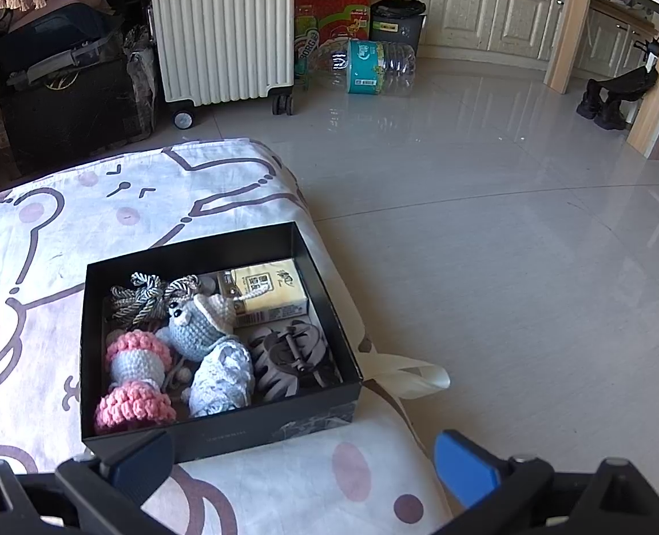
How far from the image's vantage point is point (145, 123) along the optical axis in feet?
3.200

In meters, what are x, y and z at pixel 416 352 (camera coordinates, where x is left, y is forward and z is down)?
(-0.125, 0.589, 0.118)

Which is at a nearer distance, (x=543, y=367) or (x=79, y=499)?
(x=79, y=499)

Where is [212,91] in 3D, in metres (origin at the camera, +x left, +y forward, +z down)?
(0.295, 1.021, -0.468)

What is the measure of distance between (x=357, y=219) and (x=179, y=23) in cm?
65.6

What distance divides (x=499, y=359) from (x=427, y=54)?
149.0 centimetres

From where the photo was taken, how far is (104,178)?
55.7cm

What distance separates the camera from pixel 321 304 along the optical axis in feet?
1.128

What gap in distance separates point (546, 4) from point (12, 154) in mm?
2197

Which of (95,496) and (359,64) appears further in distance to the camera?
(359,64)

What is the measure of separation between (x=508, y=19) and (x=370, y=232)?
1.578m

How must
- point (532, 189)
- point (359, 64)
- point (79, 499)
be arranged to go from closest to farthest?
point (79, 499), point (532, 189), point (359, 64)

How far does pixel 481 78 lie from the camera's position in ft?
5.010

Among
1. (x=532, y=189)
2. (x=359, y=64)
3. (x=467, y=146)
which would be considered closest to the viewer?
(x=532, y=189)

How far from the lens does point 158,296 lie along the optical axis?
0.348m

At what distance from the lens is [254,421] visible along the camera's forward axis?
0.268 metres

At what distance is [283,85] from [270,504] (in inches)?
40.65

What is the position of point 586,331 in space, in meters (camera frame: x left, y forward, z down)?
(-0.446, 0.638, 0.096)

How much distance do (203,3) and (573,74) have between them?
1.847 metres

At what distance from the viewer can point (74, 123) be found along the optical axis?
2.836 feet

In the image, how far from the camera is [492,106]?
4.302 ft

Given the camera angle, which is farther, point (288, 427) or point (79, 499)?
point (288, 427)

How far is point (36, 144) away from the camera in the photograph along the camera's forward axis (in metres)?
0.841
